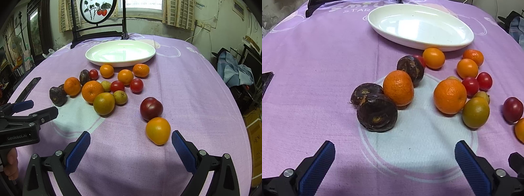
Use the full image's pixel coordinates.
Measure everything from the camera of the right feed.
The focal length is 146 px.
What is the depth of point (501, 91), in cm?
22.1
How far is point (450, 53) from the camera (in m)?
0.275
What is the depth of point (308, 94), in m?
0.192
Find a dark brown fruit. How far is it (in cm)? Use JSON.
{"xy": [377, 112], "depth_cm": 14.8}
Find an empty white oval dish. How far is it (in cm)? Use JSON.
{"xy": [420, 27], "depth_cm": 32.5}
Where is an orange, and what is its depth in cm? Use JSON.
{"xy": [398, 88], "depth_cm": 16.5}
